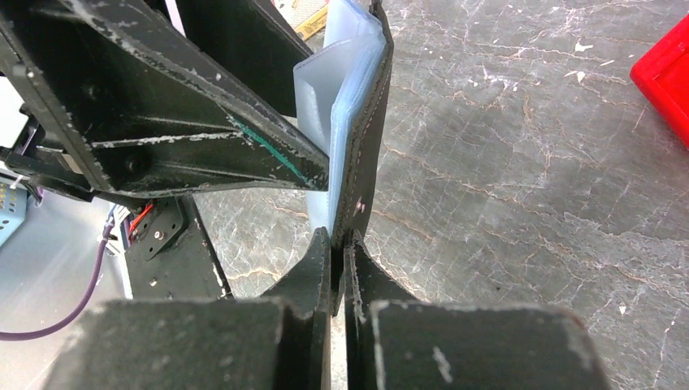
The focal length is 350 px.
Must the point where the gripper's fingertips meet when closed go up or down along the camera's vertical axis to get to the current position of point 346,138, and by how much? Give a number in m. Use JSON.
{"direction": "up", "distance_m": 0.033}

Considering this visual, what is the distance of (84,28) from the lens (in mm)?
99

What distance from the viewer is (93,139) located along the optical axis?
0.111 metres

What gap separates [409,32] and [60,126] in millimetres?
314

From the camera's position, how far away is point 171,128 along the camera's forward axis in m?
0.121

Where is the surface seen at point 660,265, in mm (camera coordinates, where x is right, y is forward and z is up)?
(174, 190, -38)

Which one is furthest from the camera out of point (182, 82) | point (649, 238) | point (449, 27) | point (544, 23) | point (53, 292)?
point (53, 292)

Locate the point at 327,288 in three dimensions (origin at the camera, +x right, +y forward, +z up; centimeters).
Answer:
(-0.4, 8.7, -2.3)

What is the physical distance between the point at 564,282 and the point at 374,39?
183 millimetres

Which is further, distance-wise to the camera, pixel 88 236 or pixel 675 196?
pixel 88 236

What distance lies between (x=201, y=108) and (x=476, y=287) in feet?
0.655

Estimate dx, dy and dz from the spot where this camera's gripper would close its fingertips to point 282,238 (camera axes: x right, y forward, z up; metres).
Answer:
(-0.055, 0.179, -0.023)

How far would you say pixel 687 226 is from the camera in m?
0.191

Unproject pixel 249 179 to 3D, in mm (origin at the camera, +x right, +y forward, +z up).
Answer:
(-35, 133, 6)

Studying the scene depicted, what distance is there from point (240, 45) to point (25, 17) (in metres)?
0.071

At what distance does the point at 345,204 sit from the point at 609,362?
0.601 ft

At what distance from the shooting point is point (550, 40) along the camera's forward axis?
269mm

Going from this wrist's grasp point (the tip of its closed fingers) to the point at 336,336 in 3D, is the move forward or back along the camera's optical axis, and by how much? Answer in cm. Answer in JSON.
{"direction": "back", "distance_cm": 5.4}

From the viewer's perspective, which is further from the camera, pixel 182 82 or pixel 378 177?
pixel 378 177

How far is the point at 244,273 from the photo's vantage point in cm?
33.4

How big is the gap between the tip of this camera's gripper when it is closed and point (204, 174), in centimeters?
5.9

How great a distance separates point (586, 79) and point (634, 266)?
0.132 m

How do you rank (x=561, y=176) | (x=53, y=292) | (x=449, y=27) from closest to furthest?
(x=561, y=176) → (x=449, y=27) → (x=53, y=292)

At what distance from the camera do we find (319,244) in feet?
0.398

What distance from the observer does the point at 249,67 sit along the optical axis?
0.153 meters

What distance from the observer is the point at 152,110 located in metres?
0.118

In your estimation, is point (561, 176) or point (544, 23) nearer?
point (561, 176)
